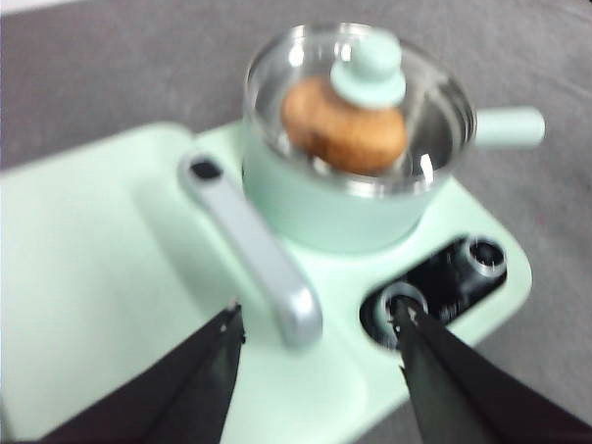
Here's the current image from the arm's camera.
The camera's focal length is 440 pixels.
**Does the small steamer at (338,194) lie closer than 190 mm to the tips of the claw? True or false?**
true

